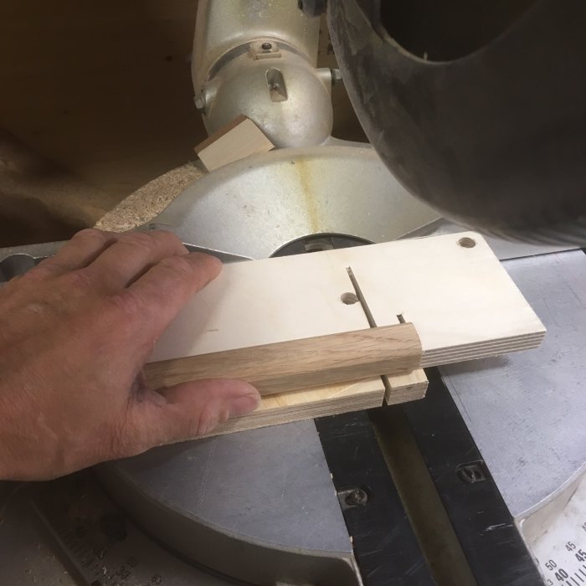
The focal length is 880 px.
ok so the point at (186, 363) and the small wooden offcut block near (233, 144), which one is further away from the camera in this shot
the small wooden offcut block near (233, 144)
How far away does the point at (137, 399) sit from the point where this was shot?
19.6 inches
distance from camera to the point at (568, 52)?
13.2 inches
Give me the range from the camera to the point at (418, 25).
15.1 inches
How far from the point at (186, 363) is the small wooden offcut block near (233, 144)?
11.4 inches
So how far is the point at (568, 52) from the point at (137, 399)?
11.6 inches
